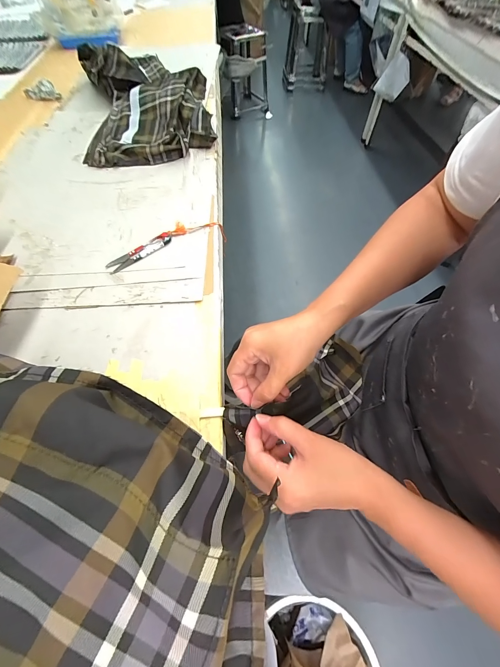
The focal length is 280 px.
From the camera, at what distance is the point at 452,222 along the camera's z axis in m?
0.304

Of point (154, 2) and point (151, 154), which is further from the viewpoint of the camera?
point (154, 2)

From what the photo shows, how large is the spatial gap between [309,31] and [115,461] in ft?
9.076

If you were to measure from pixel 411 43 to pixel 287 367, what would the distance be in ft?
6.284

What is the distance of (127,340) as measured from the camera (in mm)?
357

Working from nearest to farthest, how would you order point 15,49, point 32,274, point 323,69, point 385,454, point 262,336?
1. point 262,336
2. point 385,454
3. point 32,274
4. point 15,49
5. point 323,69

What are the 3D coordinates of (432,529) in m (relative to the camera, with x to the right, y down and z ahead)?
(0.147, 0.158, 0.227)

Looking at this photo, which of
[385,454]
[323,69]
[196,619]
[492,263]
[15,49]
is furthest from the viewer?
[323,69]

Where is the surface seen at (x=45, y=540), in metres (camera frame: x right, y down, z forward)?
(-0.098, 0.099, 0.135)

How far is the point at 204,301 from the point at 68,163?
47.7 cm

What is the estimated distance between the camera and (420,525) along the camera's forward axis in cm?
22.8

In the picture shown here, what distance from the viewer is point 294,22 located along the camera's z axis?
180.0 cm

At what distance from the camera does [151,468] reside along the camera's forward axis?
0.491ft

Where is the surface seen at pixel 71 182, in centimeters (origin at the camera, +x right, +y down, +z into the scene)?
(-34.2, -28.9, 54.0)

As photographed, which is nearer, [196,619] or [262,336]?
[196,619]

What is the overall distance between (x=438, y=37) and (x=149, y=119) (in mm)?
1275

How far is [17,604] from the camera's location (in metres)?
0.123

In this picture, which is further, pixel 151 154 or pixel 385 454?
pixel 151 154

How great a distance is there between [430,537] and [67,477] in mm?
264

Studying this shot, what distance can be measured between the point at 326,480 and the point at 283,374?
9.8 cm

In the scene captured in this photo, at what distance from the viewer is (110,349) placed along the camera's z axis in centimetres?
35.1

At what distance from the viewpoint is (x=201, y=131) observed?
1.852 ft

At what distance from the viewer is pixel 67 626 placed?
0.395 feet
